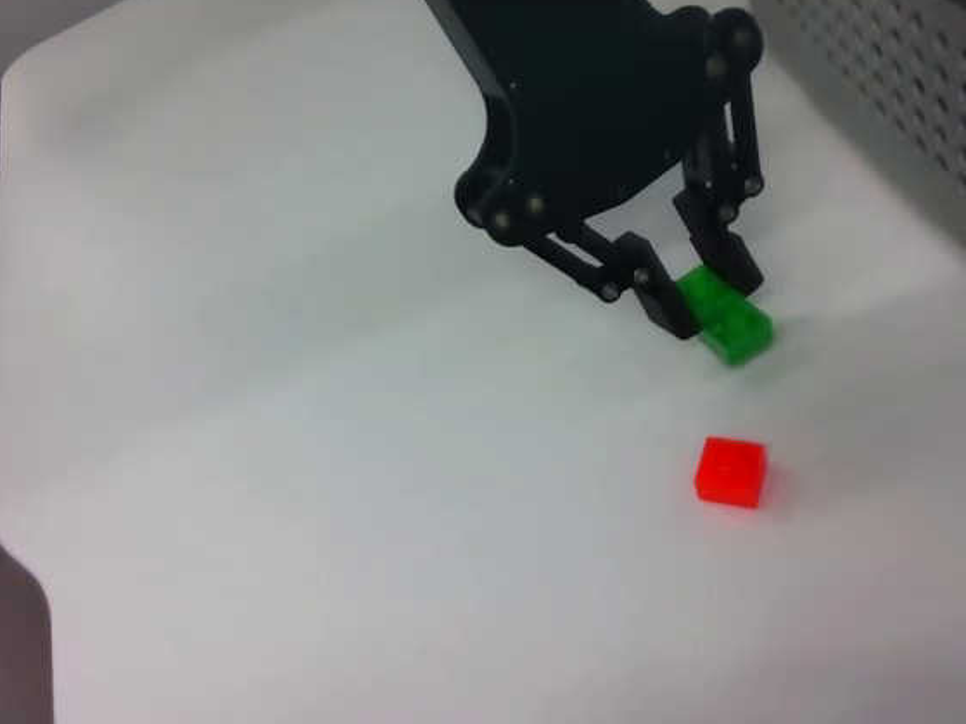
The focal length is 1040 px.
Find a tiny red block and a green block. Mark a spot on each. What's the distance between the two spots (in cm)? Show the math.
Tiny red block: pixel (733, 465), depth ≈ 28.5 cm
Green block: pixel (737, 330), depth ≈ 31.0 cm
Offset across the image ≈ 3.7 cm
Depth offset = 31.0 - 28.5 = 2.5 cm
Total distance = √(offset across the image² + depth offset²) = √(3.7² + 2.5²) = 4.5 cm
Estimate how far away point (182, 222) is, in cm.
47.4
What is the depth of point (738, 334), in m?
0.309
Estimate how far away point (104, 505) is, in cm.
37.4
